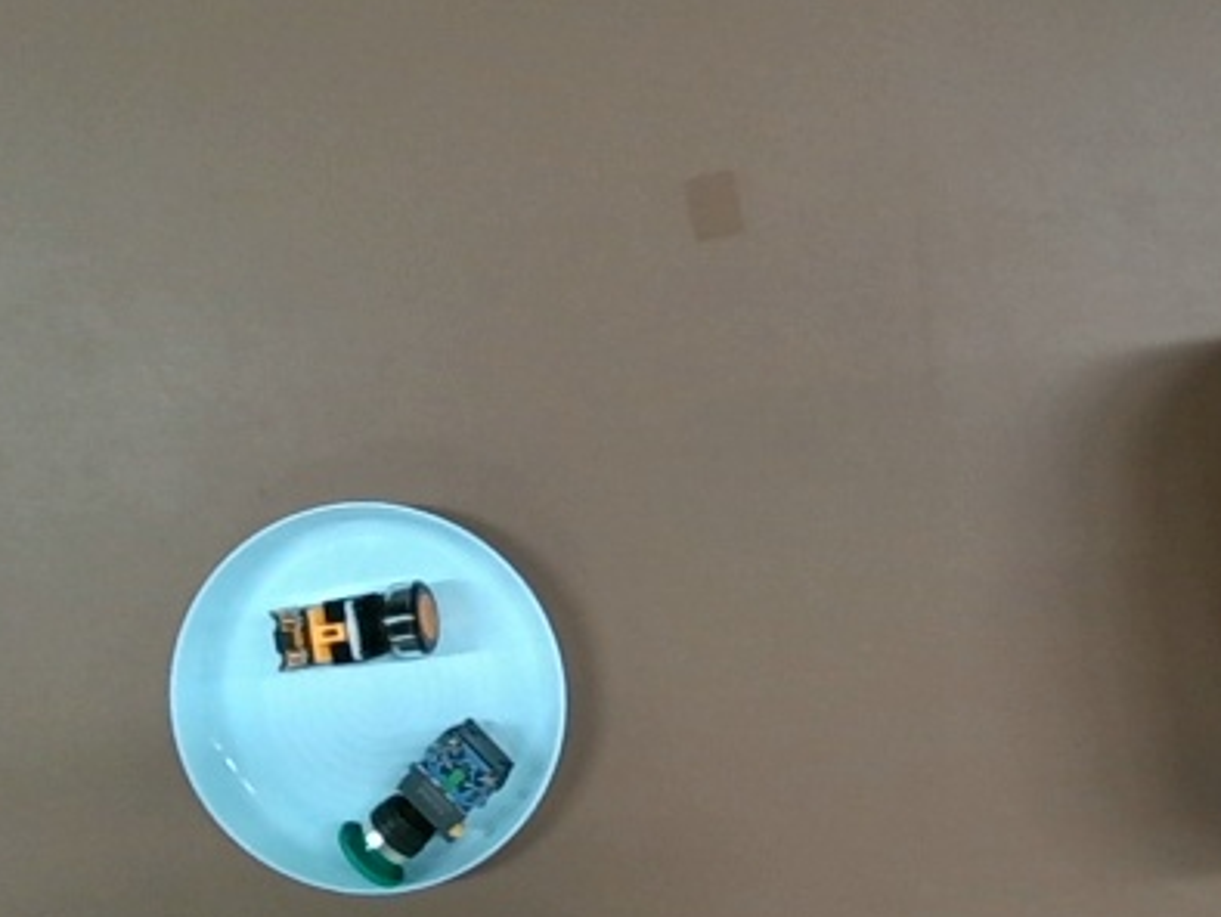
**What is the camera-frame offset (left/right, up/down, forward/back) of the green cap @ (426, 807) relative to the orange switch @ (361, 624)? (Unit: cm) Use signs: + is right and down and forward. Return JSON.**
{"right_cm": 3, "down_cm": 8, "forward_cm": 1}

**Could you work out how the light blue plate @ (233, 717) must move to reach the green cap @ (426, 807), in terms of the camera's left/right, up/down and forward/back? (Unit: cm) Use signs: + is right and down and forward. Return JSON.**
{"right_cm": 10, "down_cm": 4, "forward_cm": -3}

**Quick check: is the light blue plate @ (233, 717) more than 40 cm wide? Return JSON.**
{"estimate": false}

